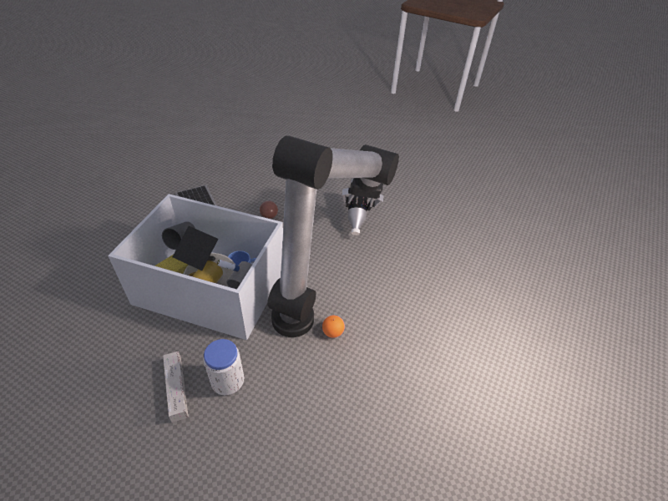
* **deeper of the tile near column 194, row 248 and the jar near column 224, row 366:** tile
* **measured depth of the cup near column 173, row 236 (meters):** 1.39
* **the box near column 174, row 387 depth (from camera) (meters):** 1.14
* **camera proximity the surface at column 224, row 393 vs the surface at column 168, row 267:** surface at column 224, row 393
